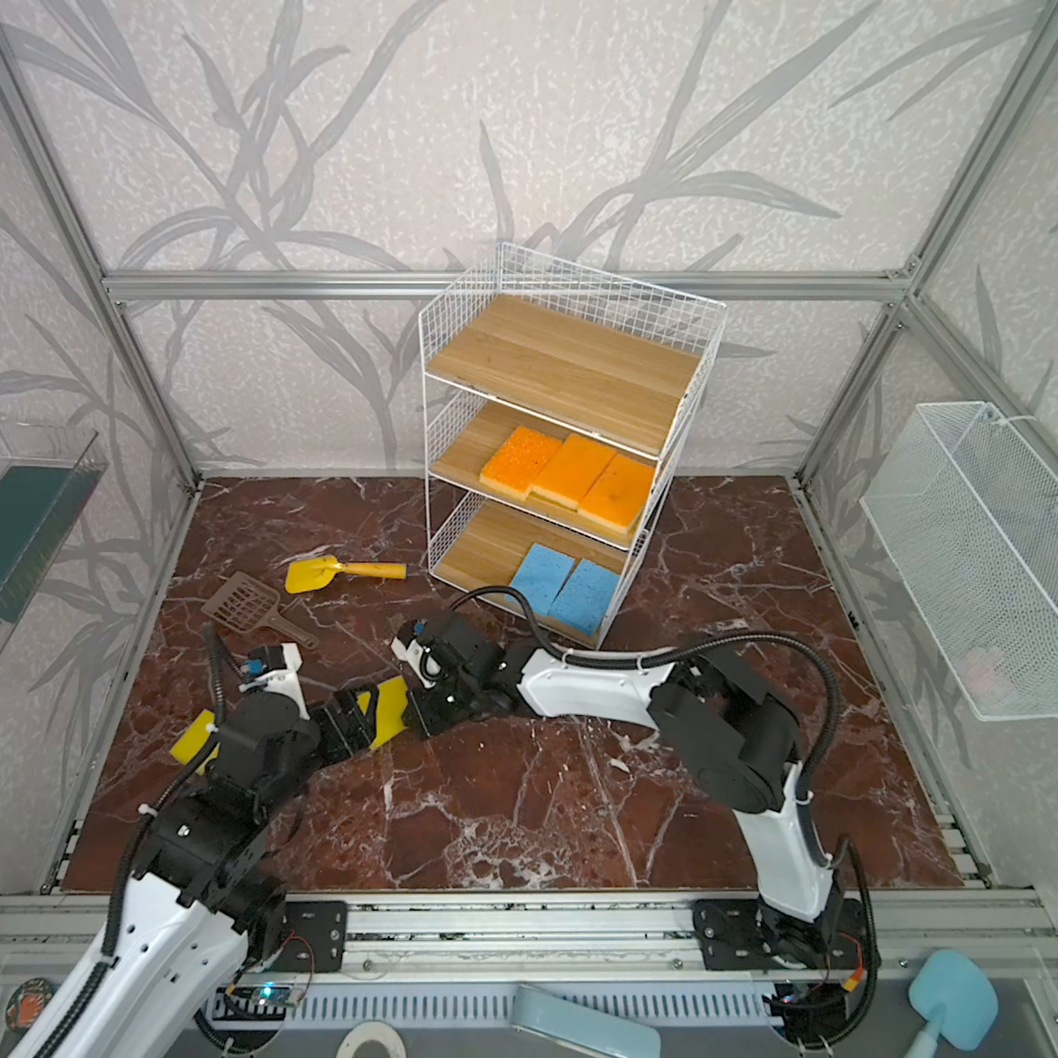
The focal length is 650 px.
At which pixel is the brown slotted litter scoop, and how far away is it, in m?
(242, 601), 1.054 m
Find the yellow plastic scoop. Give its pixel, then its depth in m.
(310, 572), 1.077 m
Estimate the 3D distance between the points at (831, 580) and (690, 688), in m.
0.726
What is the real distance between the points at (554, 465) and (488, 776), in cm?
42.9
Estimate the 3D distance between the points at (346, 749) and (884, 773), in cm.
72.8
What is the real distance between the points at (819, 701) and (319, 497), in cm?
88.9
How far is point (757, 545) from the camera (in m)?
1.138
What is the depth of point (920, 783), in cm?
87.9
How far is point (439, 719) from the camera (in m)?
0.827
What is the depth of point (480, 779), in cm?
87.4
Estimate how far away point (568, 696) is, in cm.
64.7
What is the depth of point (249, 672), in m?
0.676
